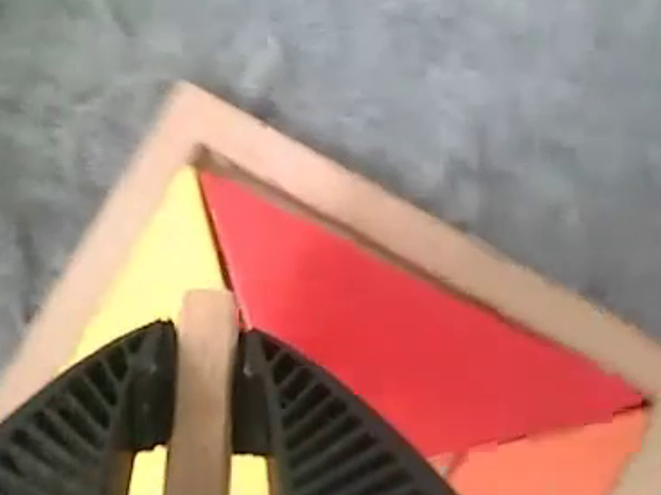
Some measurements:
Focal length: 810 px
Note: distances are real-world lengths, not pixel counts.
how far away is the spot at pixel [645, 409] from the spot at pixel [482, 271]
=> about 40mm
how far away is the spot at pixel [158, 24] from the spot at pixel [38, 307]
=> about 69mm
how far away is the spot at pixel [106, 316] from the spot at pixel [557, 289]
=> about 91mm
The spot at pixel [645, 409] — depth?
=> about 166mm
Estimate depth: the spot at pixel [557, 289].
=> about 167mm
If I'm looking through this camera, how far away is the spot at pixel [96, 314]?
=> about 167mm
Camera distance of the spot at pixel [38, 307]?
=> about 175mm
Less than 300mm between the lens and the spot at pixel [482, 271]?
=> yep
